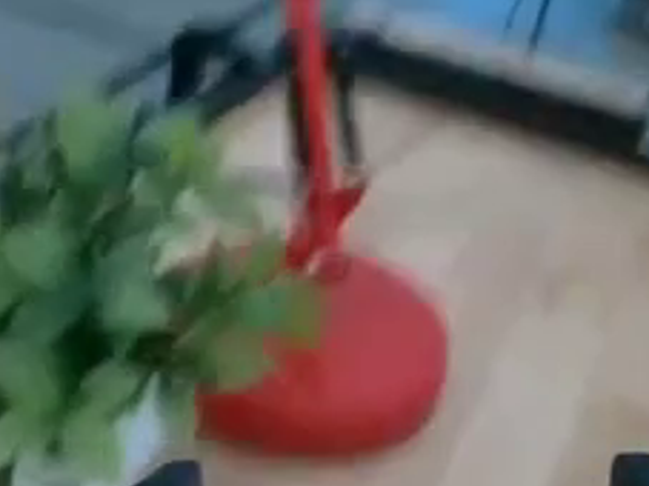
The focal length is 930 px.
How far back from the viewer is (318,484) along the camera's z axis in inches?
15.49

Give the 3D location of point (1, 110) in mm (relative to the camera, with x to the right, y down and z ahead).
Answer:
(-855, -347, 2475)

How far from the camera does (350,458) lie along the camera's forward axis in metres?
0.409

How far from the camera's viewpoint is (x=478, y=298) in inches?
20.91

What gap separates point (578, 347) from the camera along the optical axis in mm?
507

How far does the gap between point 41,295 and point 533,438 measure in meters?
0.258

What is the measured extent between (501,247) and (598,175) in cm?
14.7

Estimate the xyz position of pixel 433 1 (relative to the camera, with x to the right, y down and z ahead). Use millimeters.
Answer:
(416, -920, 3656)

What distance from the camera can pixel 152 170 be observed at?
0.279 m

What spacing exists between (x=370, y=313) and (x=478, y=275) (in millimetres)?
117

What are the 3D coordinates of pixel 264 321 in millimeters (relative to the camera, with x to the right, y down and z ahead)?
(-21, 27, 315)

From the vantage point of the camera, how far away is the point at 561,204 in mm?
645

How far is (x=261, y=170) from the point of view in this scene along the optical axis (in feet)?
2.041

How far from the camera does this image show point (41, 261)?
10.47 inches

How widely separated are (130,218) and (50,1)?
3.143 meters

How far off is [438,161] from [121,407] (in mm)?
431

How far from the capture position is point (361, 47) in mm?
801
